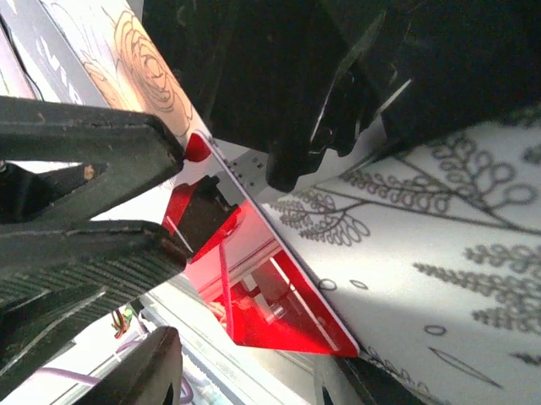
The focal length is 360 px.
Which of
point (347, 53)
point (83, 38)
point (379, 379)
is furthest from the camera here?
point (83, 38)

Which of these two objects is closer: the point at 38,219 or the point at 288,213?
the point at 288,213

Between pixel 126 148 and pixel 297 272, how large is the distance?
4.3cm

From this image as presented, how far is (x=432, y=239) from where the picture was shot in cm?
4.3

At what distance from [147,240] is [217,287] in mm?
41

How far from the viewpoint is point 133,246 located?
5.9cm

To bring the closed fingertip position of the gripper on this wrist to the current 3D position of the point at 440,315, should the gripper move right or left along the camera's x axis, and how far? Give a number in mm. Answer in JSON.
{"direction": "right", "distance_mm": 27}

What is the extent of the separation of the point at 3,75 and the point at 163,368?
253 millimetres

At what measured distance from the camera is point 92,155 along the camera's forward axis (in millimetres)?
73

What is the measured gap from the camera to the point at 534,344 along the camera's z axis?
1.60 inches

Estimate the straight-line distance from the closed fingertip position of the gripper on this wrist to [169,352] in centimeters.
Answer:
2.6

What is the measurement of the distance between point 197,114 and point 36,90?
15.3 cm

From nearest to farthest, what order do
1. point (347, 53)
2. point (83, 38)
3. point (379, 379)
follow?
point (347, 53) < point (379, 379) < point (83, 38)

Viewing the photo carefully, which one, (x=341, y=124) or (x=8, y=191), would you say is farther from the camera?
(x=8, y=191)

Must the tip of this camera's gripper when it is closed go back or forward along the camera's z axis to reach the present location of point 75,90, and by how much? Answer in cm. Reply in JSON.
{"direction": "forward", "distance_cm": 2.5}

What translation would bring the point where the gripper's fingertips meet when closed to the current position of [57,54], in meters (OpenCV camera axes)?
(-0.065, -0.084, 0.019)

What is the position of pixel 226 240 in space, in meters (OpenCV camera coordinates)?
(-0.011, 0.009, 0.087)

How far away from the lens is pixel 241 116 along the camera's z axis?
0.057 metres

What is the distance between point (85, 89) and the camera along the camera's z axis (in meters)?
0.111

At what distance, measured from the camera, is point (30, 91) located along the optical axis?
0.186 metres

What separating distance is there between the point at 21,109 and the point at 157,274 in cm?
4.1

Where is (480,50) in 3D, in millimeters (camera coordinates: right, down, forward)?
(16, -12, 29)

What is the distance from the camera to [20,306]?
0.276 feet

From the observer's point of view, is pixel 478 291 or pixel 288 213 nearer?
pixel 478 291

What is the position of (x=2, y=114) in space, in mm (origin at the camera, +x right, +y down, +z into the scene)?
(-51, -17, 65)

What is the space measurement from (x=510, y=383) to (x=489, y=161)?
0.031 m

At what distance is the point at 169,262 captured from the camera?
6.6cm
